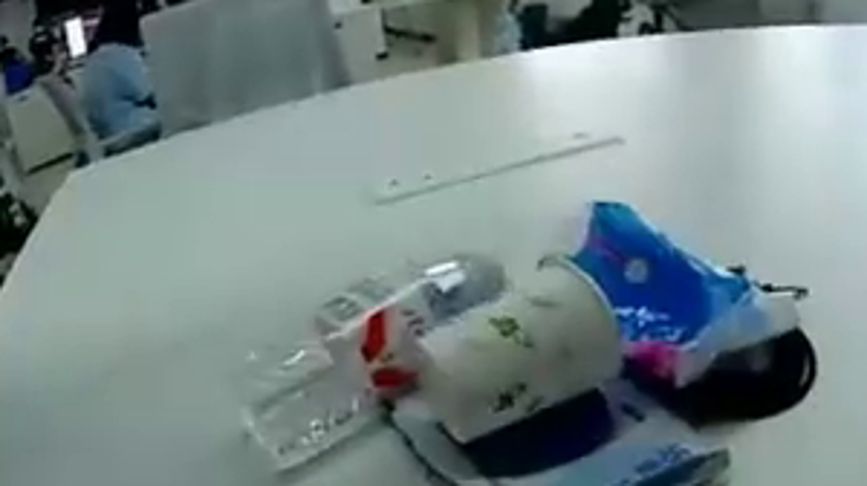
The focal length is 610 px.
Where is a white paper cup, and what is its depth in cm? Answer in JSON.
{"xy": [536, 345], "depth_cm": 26.6}
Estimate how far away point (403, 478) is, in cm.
28.8
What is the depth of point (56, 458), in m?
0.304
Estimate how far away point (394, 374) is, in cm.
32.4
